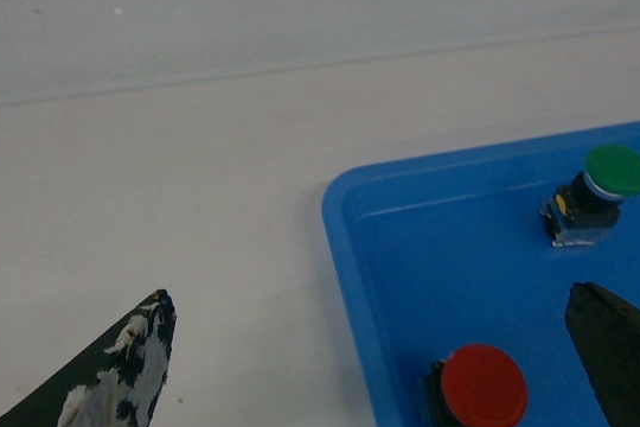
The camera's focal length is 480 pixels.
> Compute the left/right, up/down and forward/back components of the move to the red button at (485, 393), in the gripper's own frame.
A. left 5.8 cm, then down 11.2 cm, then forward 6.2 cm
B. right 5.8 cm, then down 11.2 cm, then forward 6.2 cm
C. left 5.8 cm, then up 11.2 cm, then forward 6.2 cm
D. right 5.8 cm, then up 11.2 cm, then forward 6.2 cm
B
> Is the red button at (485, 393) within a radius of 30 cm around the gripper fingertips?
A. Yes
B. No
A
